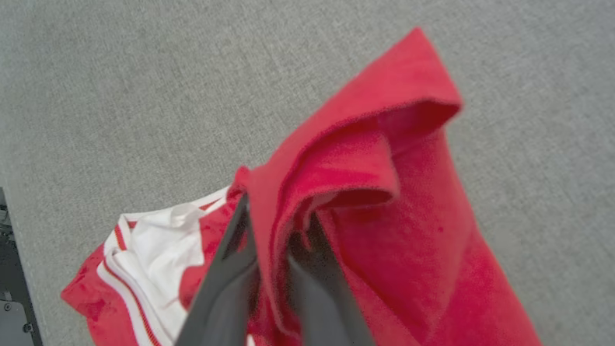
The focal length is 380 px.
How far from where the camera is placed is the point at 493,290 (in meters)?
0.165

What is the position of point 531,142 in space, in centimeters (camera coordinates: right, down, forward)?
(10.7, -1.5, 19.1)

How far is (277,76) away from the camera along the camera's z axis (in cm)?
20.3

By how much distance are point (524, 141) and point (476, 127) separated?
0.075ft

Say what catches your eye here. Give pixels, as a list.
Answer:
- garment [396,215]

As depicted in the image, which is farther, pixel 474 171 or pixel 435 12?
pixel 435 12

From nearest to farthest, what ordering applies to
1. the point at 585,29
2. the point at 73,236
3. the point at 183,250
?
the point at 183,250
the point at 73,236
the point at 585,29

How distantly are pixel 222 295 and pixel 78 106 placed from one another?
0.639ft

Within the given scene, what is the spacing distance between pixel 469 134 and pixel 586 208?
6.0 cm

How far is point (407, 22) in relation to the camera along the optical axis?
0.696 feet

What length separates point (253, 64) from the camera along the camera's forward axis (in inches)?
8.12

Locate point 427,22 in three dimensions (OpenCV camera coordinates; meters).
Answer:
(0.064, -0.081, 0.212)

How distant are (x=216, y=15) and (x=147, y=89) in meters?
0.058

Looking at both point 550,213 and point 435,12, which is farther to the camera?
point 435,12

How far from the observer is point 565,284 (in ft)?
0.558

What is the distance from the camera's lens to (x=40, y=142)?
20.9cm

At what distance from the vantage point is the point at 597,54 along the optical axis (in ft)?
0.684

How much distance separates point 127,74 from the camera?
211 millimetres
